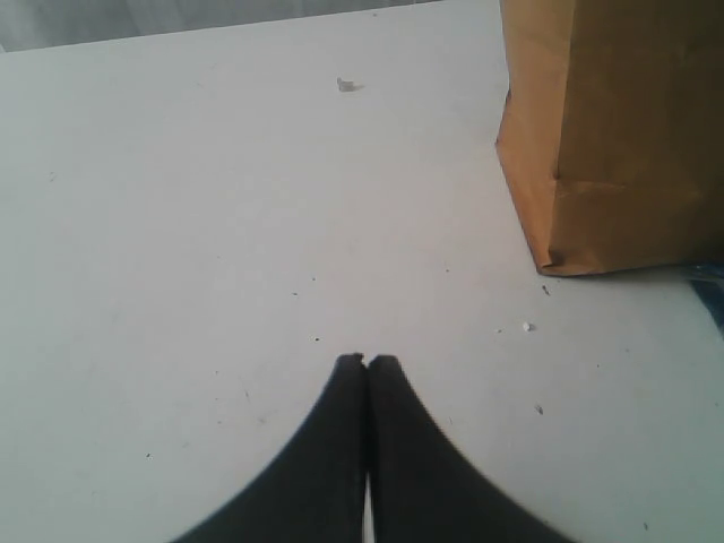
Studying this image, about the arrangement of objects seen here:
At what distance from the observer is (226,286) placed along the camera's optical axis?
34.4 centimetres

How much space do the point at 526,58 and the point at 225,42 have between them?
0.460m

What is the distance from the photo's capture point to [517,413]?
0.854 ft

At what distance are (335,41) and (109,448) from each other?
486 millimetres

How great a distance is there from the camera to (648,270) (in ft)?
1.050

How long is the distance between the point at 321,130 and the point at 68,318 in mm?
244

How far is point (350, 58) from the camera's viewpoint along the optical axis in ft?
1.908

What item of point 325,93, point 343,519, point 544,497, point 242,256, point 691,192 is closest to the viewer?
point 343,519

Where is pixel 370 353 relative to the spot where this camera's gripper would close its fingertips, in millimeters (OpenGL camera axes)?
(4, -25, -175)

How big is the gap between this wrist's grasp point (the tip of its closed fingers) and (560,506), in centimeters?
15.3

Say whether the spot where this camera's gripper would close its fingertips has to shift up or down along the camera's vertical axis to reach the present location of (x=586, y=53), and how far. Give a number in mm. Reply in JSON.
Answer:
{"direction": "up", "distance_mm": 111}

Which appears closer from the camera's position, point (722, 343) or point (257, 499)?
point (257, 499)

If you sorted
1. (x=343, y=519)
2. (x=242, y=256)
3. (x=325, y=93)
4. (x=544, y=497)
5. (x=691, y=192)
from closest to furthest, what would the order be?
(x=343, y=519) < (x=544, y=497) < (x=691, y=192) < (x=242, y=256) < (x=325, y=93)

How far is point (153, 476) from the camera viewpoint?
0.256 meters

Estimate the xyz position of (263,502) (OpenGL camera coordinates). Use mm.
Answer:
(-12, -31, -67)

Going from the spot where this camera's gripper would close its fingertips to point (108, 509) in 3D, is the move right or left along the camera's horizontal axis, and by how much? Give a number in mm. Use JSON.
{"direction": "left", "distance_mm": 112}

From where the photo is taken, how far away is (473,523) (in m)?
0.062

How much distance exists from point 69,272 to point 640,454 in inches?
13.59

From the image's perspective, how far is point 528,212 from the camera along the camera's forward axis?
34.1 cm

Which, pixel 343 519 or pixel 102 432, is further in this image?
pixel 102 432

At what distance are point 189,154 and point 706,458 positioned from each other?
40.6 centimetres

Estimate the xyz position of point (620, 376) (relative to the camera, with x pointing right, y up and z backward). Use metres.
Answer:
(0.125, -0.062, -0.270)

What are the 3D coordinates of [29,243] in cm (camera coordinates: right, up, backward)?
(-23.4, 0.2, -39.9)

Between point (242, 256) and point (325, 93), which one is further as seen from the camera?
point (325, 93)

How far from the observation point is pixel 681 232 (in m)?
0.290

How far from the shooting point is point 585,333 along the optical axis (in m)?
0.291

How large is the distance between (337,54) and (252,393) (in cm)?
41.4
